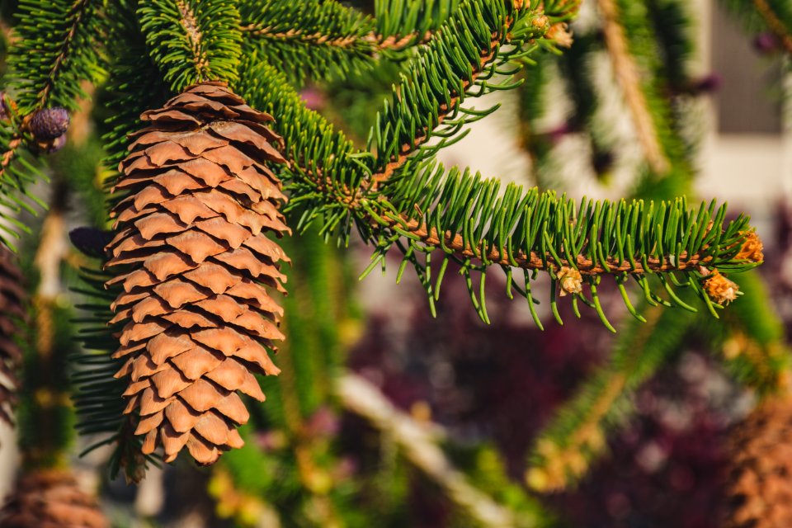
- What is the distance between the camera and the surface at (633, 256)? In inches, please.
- About 11.8 inches.
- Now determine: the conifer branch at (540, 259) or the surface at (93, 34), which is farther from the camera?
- The surface at (93, 34).
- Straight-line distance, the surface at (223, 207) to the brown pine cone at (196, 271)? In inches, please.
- About 0.7 inches.
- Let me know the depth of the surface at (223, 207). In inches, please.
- About 11.9 inches.
